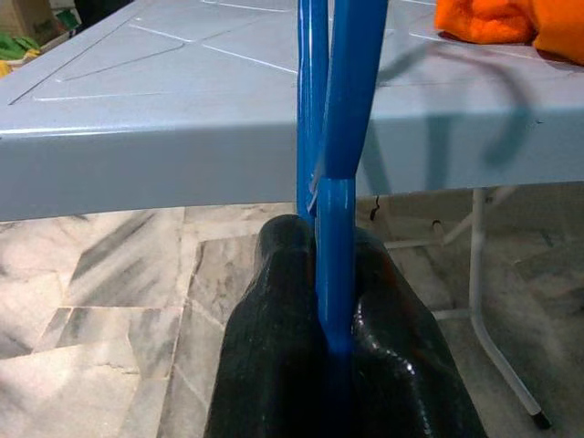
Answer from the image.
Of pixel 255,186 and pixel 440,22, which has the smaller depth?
pixel 255,186
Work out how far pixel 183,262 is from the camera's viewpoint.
111.0 centimetres
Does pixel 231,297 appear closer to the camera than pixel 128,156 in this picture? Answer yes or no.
no
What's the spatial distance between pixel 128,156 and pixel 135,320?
93.6 centimetres
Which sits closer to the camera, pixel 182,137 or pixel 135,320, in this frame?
pixel 182,137
